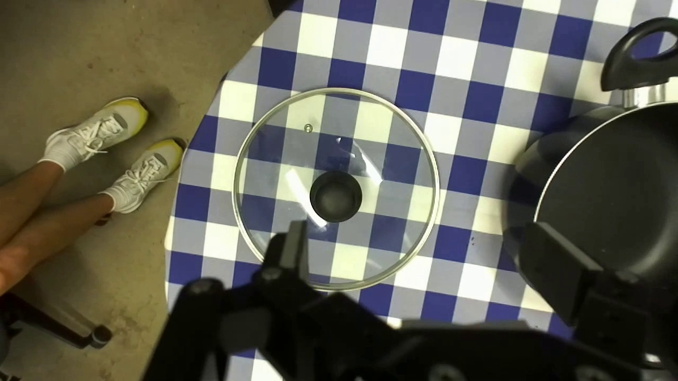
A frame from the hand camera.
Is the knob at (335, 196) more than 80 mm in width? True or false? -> false
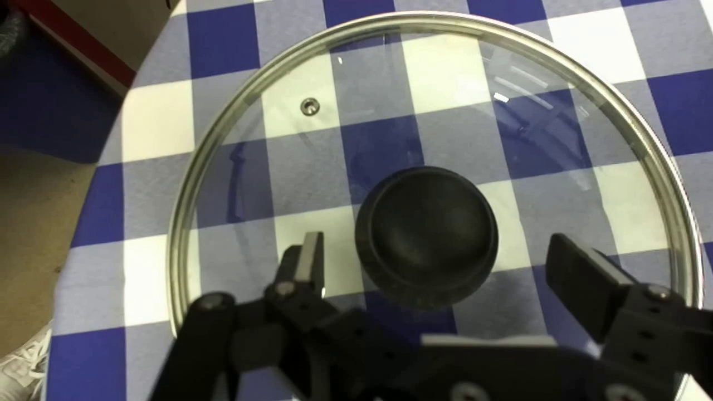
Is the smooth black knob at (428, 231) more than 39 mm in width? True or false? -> true
